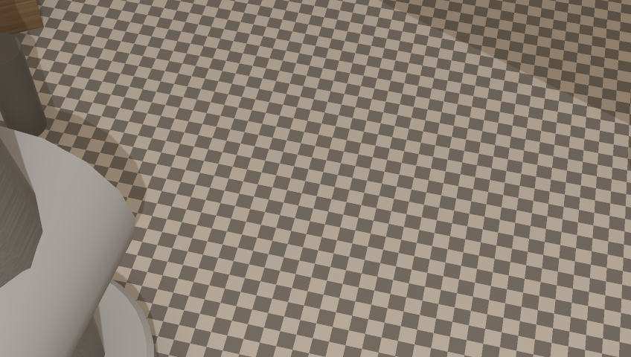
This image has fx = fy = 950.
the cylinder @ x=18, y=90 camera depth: 65 centimeters
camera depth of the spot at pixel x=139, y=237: 65 centimeters
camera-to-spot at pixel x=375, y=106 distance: 72 centimeters
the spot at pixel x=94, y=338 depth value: 54 centimeters
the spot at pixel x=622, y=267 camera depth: 65 centimeters
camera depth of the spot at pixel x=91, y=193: 47 centimeters
